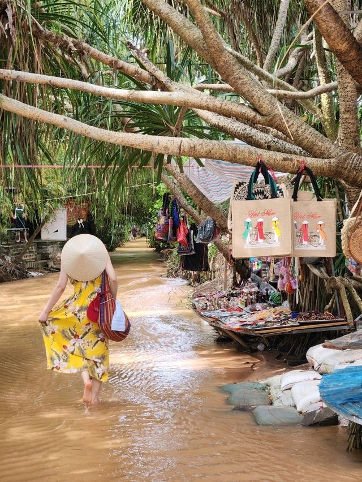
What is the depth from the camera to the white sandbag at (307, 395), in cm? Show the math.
Opposite edges: (304, 381), (311, 411)
True size across the line of sight ≈ 24.5 cm
Size in pixels = √((311 - 304)² + (411 - 381)²) = 31 px
Focal length ≈ 520 px
Depth = focal length × true size / size in pixels = 520 × 24.5 / 31 = 411.0 cm
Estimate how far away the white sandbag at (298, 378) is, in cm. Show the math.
Opposite edges: (280, 387), (321, 375)
True size across the line of sight ≈ 36.4 cm
Size in pixels = √((321 - 280)² + (387 - 375)²) = 43 px
Depth = focal length × true size / size in pixels = 520 × 36.4 / 43 = 440.2 cm
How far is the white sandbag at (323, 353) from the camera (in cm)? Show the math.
Opposite edges: (314, 370), (336, 350)
True size across the line of sight ≈ 25.6 cm
Size in pixels = √((336 - 314)² + (370 - 350)²) = 30 px
Depth = focal length × true size / size in pixels = 520 × 25.6 / 30 = 443.7 cm
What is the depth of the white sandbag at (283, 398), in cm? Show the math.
Opposite edges: (270, 397), (292, 397)
True size across the line of sight ≈ 18.8 cm
Size in pixels = 292 - 270 = 22 px
Depth = focal length × true size / size in pixels = 520 × 18.8 / 22 = 444.4 cm
